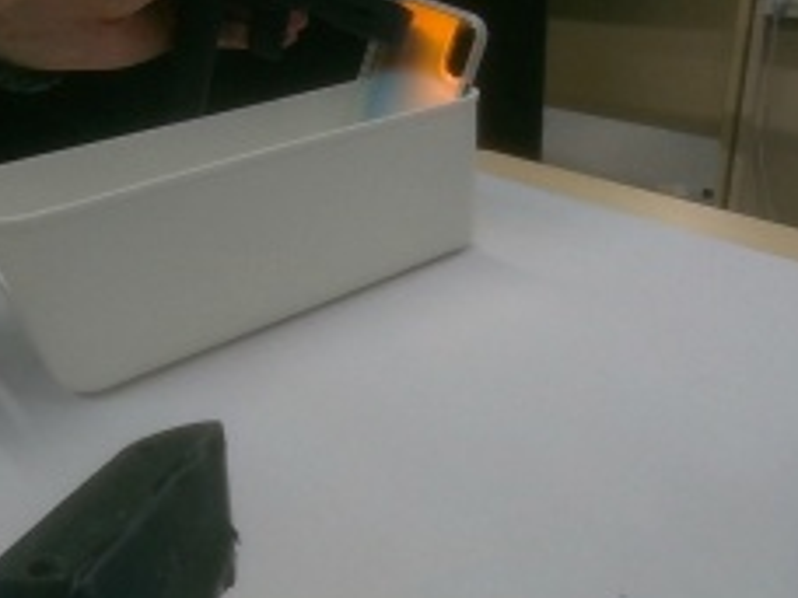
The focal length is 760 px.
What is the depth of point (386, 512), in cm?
29.4
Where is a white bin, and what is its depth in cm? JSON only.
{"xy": [166, 236], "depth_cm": 35.7}
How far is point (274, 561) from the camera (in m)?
0.276
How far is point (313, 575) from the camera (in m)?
0.270
